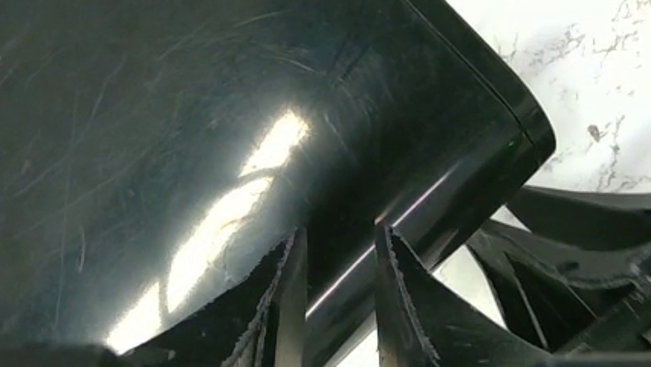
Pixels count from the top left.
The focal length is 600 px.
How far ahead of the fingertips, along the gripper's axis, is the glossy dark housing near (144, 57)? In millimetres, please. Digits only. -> 51
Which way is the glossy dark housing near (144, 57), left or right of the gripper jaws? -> left
